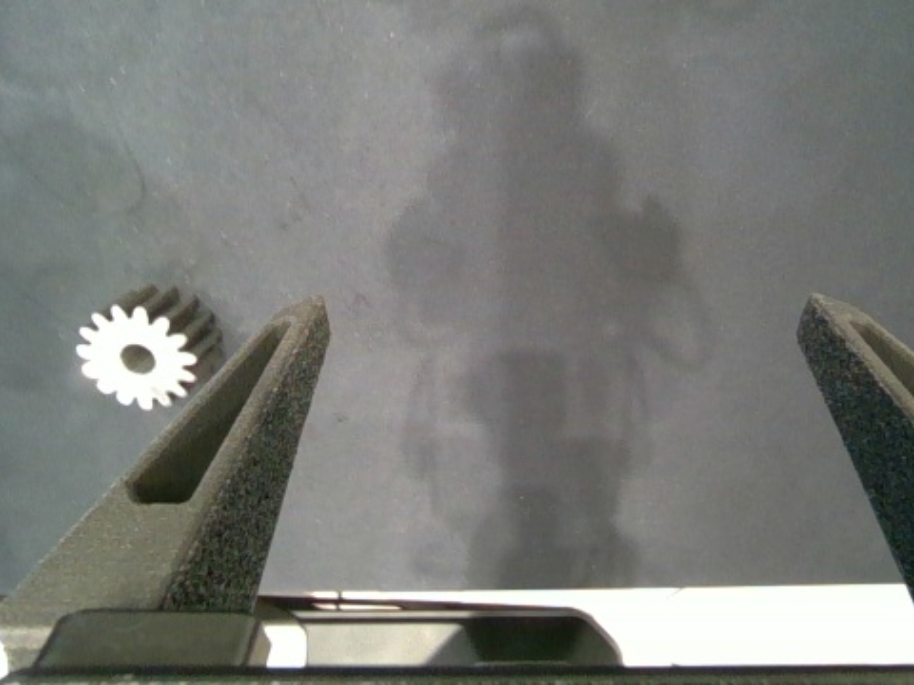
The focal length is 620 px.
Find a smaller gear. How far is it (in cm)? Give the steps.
Pixel: (149, 352)
Opposite edges: (100, 389), (198, 301)
Apparent size = sqrt((198 - 100)**2 + (389 - 301)**2) = 132 px
Real size ~ 5.7 cm
Depth = focal length * real size / apparent size = 620 * 5.7 / 132 = 26.8 cm
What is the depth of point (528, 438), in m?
0.33
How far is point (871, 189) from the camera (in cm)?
27.9
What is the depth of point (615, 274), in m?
0.29
